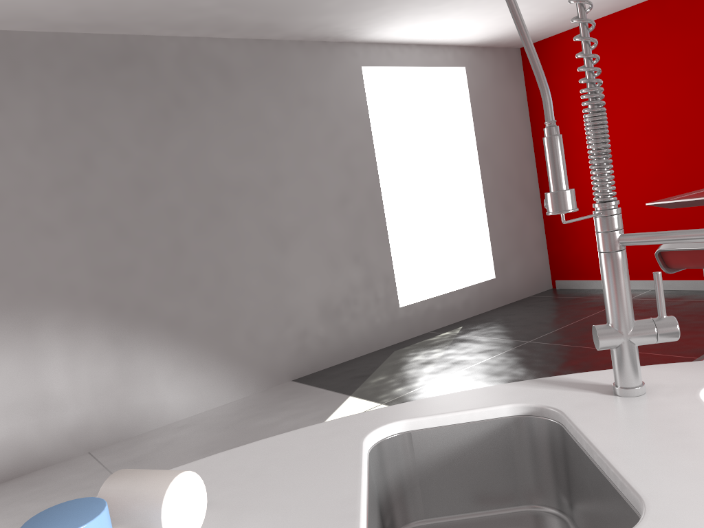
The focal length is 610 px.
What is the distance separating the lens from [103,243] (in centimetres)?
390

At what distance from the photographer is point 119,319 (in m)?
3.95

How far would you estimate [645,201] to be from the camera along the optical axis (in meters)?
5.70

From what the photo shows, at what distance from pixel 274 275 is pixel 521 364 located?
1.90 meters

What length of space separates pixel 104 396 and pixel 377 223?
255 centimetres

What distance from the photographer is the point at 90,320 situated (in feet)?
12.6

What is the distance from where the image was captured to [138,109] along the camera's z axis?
4.05 meters

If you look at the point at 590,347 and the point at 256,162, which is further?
the point at 256,162

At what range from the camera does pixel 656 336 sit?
0.95 metres

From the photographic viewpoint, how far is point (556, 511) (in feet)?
3.29

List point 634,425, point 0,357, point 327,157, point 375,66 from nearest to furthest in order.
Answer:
point 634,425 → point 0,357 → point 327,157 → point 375,66

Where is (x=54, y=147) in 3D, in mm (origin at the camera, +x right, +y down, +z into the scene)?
(-1824, -715, 3741)

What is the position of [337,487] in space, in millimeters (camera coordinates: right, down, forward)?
(-19, 302, 822)

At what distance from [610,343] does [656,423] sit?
0.49 ft

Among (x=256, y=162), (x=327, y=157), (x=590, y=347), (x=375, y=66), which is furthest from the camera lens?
(x=375, y=66)

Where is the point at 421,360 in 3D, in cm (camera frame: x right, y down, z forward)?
(53, 74, 466)

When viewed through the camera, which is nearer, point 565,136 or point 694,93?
point 694,93

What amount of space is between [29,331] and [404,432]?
10.8ft

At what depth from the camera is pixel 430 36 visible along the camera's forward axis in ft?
17.6

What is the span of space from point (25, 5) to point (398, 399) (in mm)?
3103

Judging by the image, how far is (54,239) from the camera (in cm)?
373

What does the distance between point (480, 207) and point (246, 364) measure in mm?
2945

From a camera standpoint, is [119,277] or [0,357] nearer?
[0,357]
